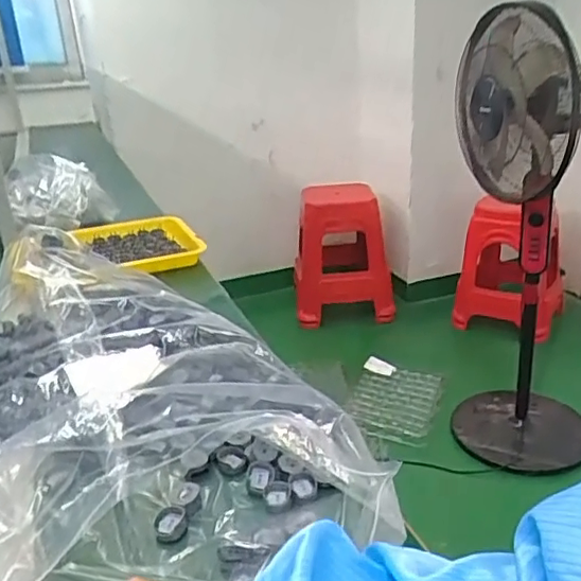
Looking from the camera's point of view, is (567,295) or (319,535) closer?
(319,535)

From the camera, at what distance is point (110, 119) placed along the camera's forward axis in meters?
2.55

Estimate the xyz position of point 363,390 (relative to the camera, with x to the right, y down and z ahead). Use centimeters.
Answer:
(22.9, 31.6, 194.2)

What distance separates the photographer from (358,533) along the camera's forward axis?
1.708 feet

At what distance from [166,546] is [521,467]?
4.361 ft

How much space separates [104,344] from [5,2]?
231.8cm

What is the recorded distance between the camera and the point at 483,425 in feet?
5.75

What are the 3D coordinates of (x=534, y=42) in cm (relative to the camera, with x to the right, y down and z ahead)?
(52.0, -52.7, 129.9)

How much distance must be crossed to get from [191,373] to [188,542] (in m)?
0.25

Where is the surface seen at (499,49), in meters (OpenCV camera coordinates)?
(0.465, -0.536, 1.358)

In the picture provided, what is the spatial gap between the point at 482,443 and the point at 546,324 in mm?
766

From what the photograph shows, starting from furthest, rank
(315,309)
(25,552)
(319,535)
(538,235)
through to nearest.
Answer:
(315,309), (538,235), (25,552), (319,535)

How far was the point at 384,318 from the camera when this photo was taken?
2563mm

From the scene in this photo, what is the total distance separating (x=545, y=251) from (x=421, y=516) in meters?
0.75

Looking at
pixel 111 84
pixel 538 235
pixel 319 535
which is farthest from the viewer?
pixel 111 84

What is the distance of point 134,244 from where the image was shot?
119.3 cm

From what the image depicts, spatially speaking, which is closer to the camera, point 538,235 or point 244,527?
point 244,527

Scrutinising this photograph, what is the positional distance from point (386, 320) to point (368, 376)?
60.8 cm

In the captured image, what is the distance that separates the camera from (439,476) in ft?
5.38

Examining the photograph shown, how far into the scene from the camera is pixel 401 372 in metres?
2.01

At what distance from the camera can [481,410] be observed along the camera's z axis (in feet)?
5.97

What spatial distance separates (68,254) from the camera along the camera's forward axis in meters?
0.80
